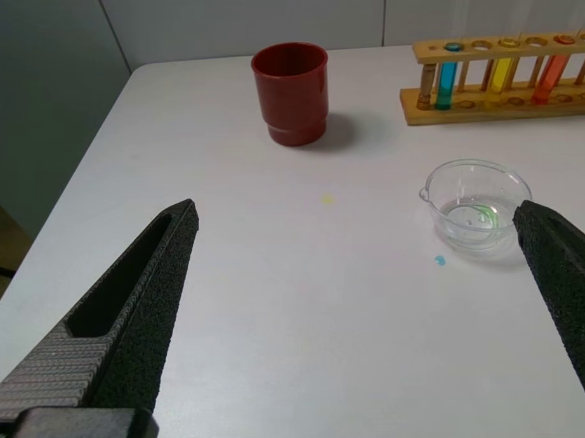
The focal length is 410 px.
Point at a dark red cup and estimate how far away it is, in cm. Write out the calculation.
Location: (289, 64)
Endpoints: (288, 42), (291, 145)
Span in the image = √((291 - 288)² + (145 - 42)²) = 103 px
Physical span ≈ 11.3 cm
Depth = focal length × physical span / span in the image = 410 × 11.3 / 103 = 45.0 cm
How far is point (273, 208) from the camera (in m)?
0.409
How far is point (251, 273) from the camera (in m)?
0.358
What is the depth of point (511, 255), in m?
0.356
